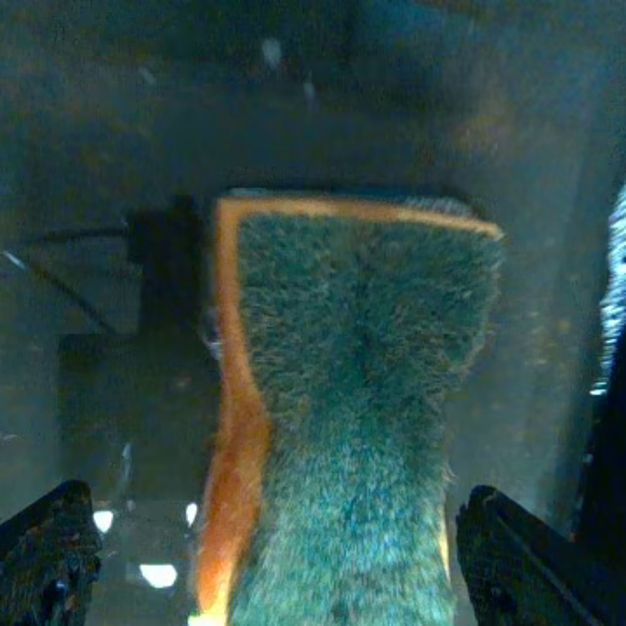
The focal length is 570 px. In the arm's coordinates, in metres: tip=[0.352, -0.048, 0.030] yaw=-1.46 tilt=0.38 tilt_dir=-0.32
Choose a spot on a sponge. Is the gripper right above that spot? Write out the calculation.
Sponge: at (353, 400)
Where the gripper would land: (264, 486)
Offset right in the picture ≈ 0.017 m
Offset up in the picture ≈ 0.016 m
Picture right, in the arm's axes = (cos(yaw), sin(yaw)) = (cos(-1.46), sin(-1.46)) = (0.111, -0.994)
Picture up, in the arm's axes = (-sin(yaw), cos(yaw)) = (0.994, 0.111)
Move = offset right × picture right + offset up × picture up = 0.017 × (0.111, -0.994) + 0.016 × (0.994, 0.111) = (0.018, -0.015) m
Target = tip + move = (0.352, -0.048) + (0.018, -0.015) = (0.370, -0.063) m
Distance to move = √(0.018² + (-0.015)²) = 0.023 m
Lined up (within 0.02 m)? 0.023 ≥ 0.02, so no
